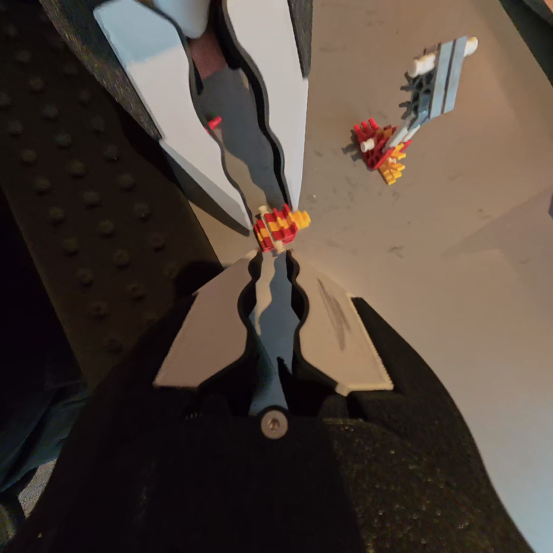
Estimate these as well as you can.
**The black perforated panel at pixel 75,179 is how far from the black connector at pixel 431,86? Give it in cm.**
The vector from the black connector at pixel 431,86 to the black perforated panel at pixel 75,179 has a length of 20.7 cm.

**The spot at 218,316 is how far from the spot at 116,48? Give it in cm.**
The vector from the spot at 116,48 to the spot at 218,316 has a length of 10.6 cm.

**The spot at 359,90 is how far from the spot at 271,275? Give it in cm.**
The vector from the spot at 271,275 to the spot at 359,90 has a length of 16.3 cm.

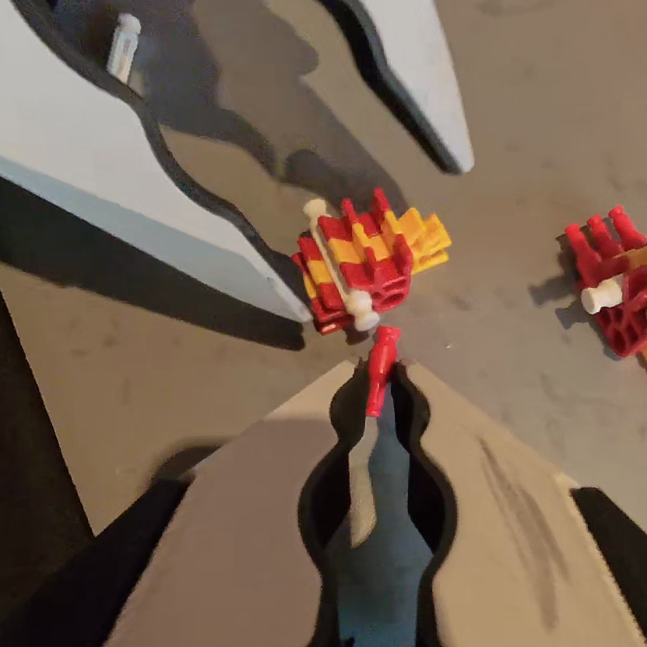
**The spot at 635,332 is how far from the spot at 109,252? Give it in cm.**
The vector from the spot at 109,252 to the spot at 635,332 has a length of 13.4 cm.

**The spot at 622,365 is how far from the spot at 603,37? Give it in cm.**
The vector from the spot at 603,37 to the spot at 622,365 has a length of 9.8 cm.

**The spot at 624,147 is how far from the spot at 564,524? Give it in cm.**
The vector from the spot at 564,524 to the spot at 624,147 has a length of 12.9 cm.

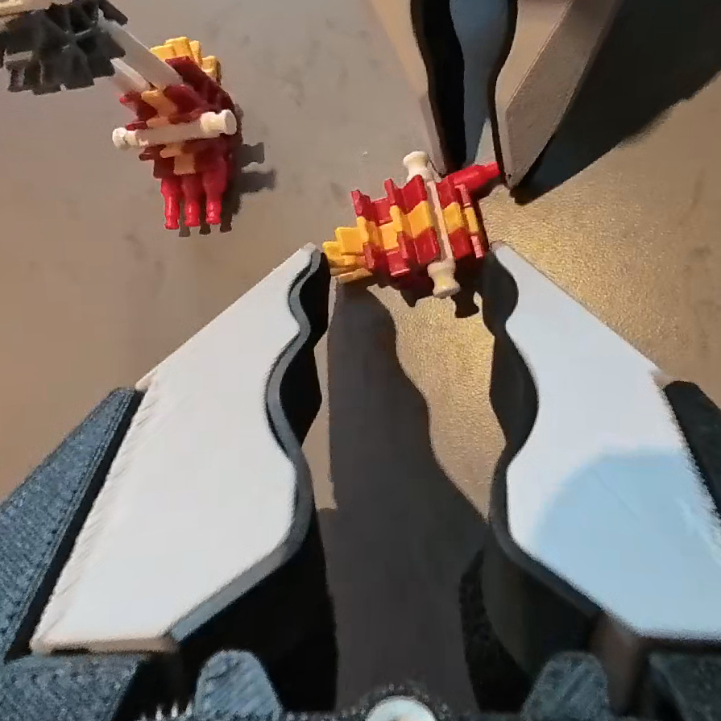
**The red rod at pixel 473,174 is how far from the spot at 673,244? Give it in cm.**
The vector from the spot at 673,244 to the red rod at pixel 473,174 has a length of 4.7 cm.

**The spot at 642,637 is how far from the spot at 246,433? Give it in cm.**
The vector from the spot at 246,433 to the spot at 642,637 has a length of 5.2 cm.

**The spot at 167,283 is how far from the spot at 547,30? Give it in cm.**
The vector from the spot at 547,30 to the spot at 167,283 has a length of 11.8 cm.

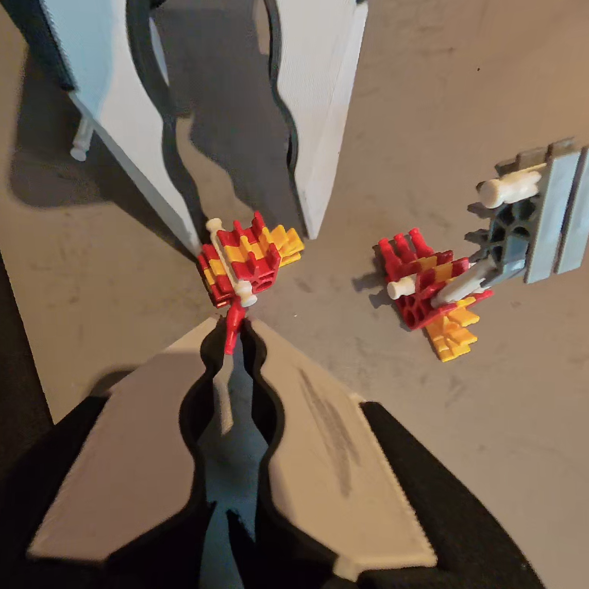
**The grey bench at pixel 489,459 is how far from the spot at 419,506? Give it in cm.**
The vector from the spot at 419,506 to the grey bench at pixel 489,459 has a length of 9.4 cm.

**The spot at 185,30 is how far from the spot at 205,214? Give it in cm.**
The vector from the spot at 205,214 to the spot at 185,30 has a length of 9.2 cm.

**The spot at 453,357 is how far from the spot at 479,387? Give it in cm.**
The vector from the spot at 479,387 to the spot at 453,357 has a length of 1.4 cm.

